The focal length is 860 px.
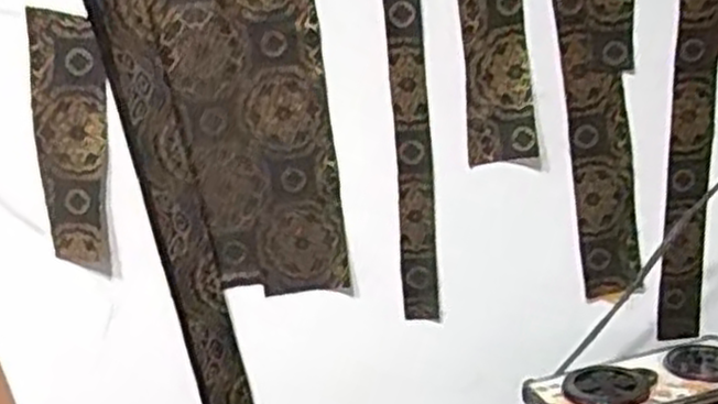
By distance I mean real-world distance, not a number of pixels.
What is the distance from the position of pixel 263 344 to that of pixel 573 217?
0.25 meters

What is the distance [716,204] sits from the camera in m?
0.58

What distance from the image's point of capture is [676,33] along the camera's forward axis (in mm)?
622

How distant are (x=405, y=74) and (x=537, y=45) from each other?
9.7 centimetres

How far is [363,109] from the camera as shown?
606mm

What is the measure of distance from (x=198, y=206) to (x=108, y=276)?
8.3 centimetres

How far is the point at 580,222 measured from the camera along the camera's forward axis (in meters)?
0.64

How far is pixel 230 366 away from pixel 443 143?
0.23 metres

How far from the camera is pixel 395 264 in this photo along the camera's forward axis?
0.63 metres

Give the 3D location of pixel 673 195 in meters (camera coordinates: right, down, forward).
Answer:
(0.232, -0.005, 0.631)

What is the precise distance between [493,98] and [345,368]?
228 millimetres

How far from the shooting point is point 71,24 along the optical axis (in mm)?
567

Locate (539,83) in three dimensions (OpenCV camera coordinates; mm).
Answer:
(126, -83, 605)

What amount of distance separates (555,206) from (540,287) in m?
0.06

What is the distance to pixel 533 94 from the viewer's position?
60.3 cm

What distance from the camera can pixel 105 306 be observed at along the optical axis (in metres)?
0.62

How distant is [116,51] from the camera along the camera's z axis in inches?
22.51

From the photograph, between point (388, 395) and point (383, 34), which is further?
point (388, 395)

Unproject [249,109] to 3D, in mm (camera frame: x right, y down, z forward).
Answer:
(-75, -63, 593)
